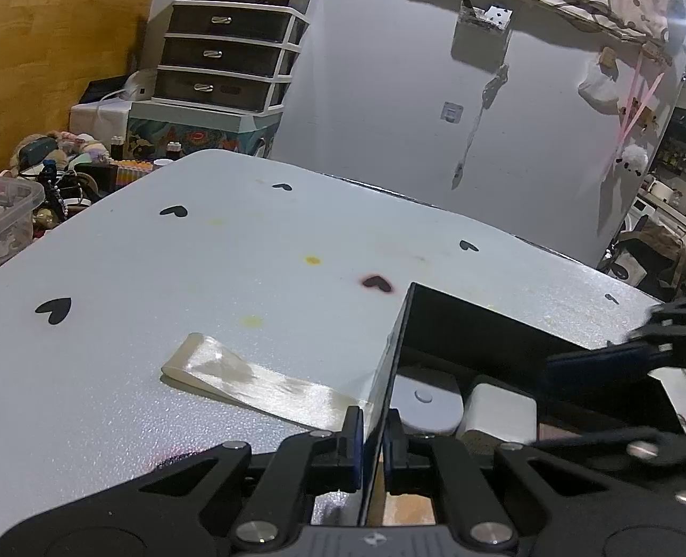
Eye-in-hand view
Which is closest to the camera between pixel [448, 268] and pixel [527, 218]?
pixel [448, 268]

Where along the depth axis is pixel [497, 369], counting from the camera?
240mm

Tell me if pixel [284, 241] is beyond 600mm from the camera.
no

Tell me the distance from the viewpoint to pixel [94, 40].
822mm

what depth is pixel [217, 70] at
881mm

